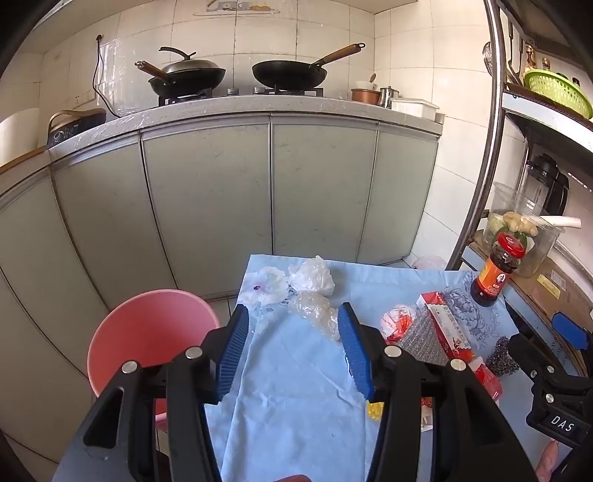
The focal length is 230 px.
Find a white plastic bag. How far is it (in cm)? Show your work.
Location: (311, 277)
Edges: (292, 287), (330, 272)
Apparent size = √((330 − 292)² + (287 − 272)²) = 41 px
Actual size ≈ 5.9 cm
Depth = focal length × actual size / apparent size = 230 × 5.9 / 41 = 33.1 cm
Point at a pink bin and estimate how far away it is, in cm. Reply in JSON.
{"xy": [151, 327], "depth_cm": 34.2}
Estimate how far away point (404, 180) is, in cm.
88.5
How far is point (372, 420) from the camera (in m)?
0.194
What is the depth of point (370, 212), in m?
0.922
